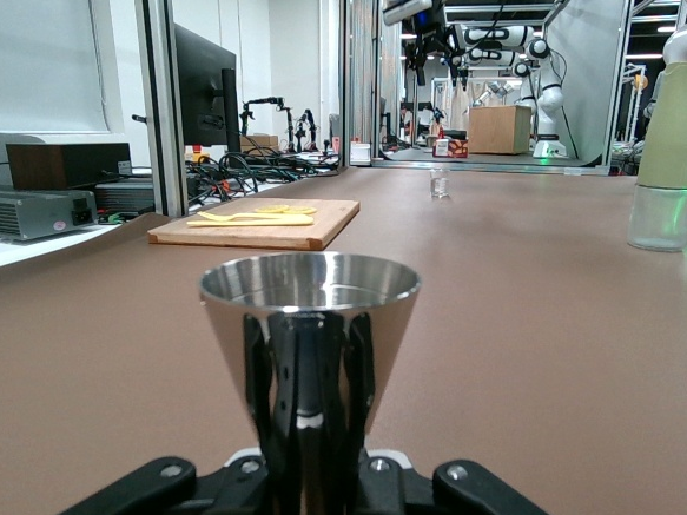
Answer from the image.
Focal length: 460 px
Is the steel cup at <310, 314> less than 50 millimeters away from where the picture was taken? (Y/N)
N
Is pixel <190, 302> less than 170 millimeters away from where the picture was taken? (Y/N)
N
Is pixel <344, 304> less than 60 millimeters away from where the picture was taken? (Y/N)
N
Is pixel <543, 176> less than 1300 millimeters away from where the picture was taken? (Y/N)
N
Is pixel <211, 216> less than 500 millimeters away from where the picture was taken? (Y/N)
N
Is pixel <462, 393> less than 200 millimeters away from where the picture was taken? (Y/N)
N
